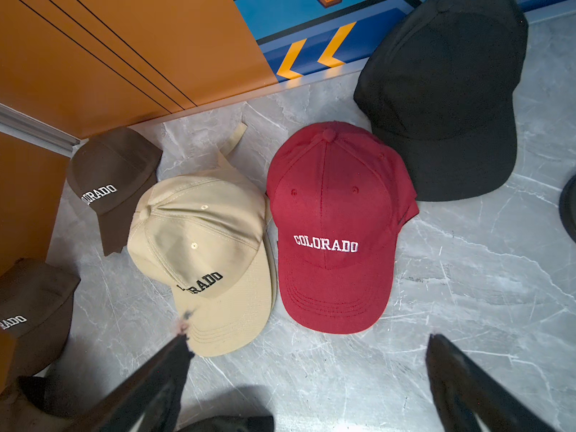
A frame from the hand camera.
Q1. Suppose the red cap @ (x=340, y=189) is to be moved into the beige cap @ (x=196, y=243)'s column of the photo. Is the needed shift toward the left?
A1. Yes.

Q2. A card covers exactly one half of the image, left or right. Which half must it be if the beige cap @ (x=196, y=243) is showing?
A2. Right.

